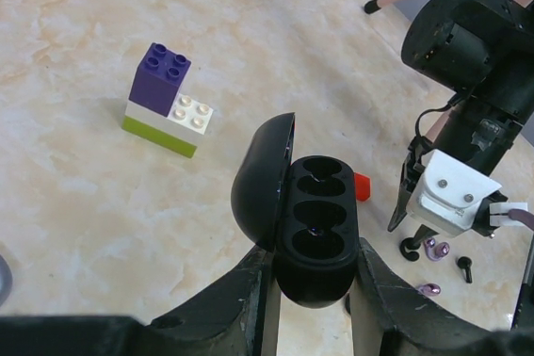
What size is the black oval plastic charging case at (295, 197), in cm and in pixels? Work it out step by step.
Actual span ≈ 5.5 cm
Endpoints: (254, 135), (351, 282)
Span in the image = √((351 − 254)² + (282 − 135)²) = 176 px
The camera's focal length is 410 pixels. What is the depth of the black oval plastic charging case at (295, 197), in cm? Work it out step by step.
Distance from the camera = focal length × actual span ÷ span in the image = 410 × 5.5 ÷ 176 = 12.8 cm
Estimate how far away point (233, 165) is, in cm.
39.2
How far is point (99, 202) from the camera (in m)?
0.31
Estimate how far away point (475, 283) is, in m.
0.49
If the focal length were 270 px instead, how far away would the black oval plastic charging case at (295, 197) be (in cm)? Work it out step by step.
Distance from the camera = focal length × actual span ÷ span in the image = 270 × 5.5 ÷ 176 = 8.4 cm
